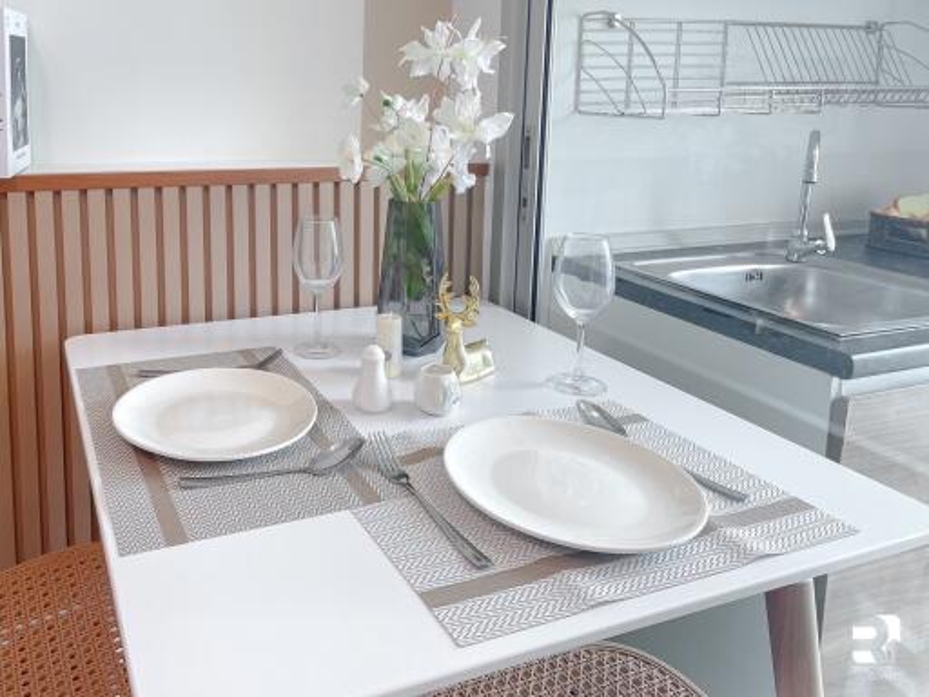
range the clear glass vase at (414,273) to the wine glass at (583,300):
0.22 meters
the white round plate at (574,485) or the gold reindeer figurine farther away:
the gold reindeer figurine
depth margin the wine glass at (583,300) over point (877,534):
0.33 meters
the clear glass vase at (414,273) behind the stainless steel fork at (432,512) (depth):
0.43 meters
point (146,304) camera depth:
1.94 meters
